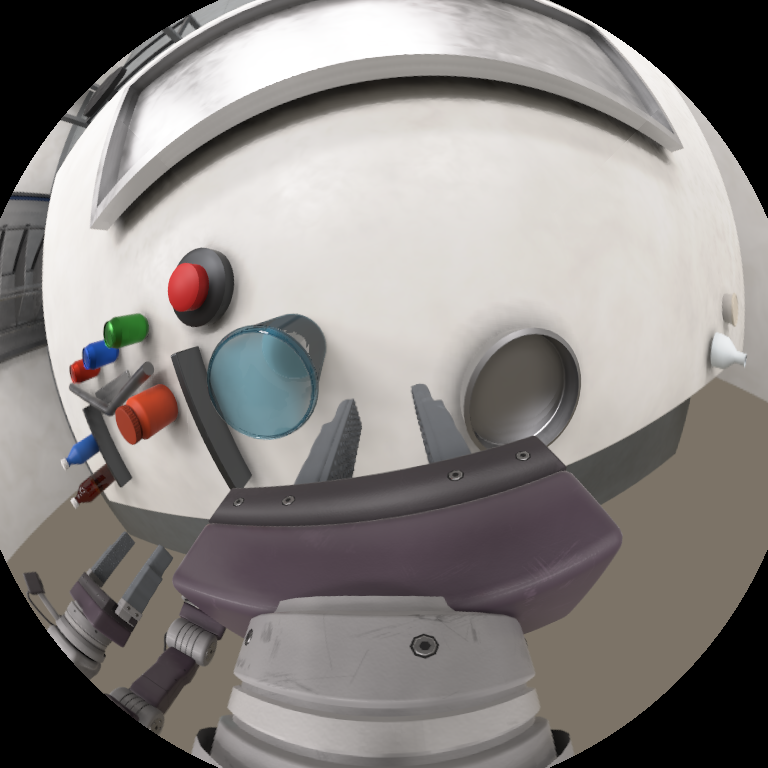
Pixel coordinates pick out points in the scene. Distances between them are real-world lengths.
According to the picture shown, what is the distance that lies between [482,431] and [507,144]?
441 mm

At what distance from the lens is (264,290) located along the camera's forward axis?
0.293 m

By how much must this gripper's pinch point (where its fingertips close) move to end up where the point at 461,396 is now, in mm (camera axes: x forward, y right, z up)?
(131, 99, 1)

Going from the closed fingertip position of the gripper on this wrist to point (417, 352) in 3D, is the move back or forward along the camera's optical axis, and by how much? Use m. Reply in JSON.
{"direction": "forward", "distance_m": 0.132}

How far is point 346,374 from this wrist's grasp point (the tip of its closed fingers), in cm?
15.4

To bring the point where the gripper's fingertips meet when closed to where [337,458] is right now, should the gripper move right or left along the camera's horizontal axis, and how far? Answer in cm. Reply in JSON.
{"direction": "left", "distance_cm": 2.3}

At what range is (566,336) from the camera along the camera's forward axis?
304 mm

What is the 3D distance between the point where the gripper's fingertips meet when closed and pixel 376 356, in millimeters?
144

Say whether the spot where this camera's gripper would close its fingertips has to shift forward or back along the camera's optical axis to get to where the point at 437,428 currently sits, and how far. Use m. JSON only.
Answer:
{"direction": "back", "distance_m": 0.073}

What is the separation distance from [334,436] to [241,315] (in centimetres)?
27.4

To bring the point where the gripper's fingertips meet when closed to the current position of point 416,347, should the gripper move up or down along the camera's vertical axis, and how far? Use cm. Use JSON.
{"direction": "up", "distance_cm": 6.3}

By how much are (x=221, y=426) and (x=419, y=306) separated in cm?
34.4

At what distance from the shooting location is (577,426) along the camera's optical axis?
0.350m

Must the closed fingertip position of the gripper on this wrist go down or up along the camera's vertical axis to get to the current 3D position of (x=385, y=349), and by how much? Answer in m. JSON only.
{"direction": "up", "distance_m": 0.060}

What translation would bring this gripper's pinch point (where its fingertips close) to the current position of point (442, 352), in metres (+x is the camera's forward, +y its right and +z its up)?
(0.131, 0.074, 0.057)

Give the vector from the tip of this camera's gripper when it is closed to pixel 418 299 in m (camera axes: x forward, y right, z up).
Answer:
(0.112, 0.041, 0.121)

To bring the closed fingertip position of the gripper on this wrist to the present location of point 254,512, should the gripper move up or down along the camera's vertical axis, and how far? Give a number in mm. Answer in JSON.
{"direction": "down", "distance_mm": 23}

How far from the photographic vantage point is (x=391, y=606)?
0.096ft

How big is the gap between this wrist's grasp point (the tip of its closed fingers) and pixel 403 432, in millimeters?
177

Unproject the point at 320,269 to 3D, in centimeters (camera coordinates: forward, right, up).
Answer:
(28.6, -7.9, 14.3)
